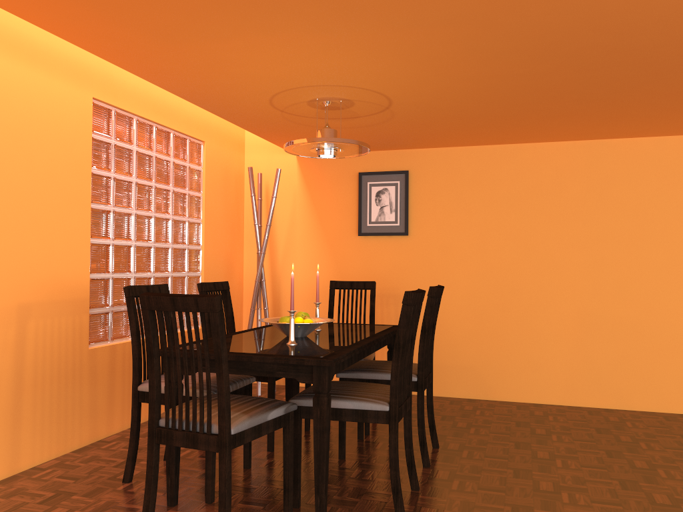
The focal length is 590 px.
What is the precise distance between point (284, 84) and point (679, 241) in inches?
103

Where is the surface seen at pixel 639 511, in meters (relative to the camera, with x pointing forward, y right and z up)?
(2.16, 1.09, -0.93)

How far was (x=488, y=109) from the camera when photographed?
3.08 meters

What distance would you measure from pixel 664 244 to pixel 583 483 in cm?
188

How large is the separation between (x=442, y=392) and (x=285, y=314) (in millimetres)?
1265

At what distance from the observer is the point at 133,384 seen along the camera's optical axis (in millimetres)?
2412

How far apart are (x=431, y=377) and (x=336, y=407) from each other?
2.85ft

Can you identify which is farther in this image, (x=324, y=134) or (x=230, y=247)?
(x=230, y=247)

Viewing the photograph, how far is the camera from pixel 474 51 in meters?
2.27

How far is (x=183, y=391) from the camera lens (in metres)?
2.31

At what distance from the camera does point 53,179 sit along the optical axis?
8.82 feet

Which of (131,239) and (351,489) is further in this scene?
(131,239)

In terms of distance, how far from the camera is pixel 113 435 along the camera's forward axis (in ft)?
10.1

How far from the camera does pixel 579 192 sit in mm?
3818

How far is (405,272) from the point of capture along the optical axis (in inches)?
163

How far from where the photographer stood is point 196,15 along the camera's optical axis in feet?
6.43

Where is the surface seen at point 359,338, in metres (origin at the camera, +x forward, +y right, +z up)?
(2.56, 0.08, -0.36)

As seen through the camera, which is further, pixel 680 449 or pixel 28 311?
pixel 680 449

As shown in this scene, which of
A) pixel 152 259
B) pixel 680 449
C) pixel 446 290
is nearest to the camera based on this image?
pixel 680 449

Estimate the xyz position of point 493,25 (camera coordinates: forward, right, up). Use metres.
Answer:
(2.02, 0.52, 0.79)

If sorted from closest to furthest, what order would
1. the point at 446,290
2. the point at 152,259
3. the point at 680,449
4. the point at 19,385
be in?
the point at 19,385 < the point at 680,449 < the point at 152,259 < the point at 446,290

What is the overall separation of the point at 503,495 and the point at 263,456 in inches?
42.9

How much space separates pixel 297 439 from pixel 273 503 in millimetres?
269
